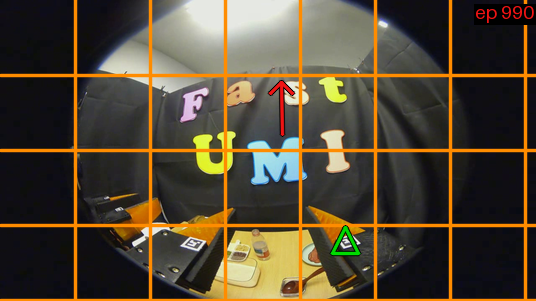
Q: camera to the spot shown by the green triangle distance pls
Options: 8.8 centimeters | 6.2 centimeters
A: 6.2 centimeters
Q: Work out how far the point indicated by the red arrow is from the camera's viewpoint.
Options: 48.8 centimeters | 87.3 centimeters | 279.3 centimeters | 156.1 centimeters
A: 87.3 centimeters
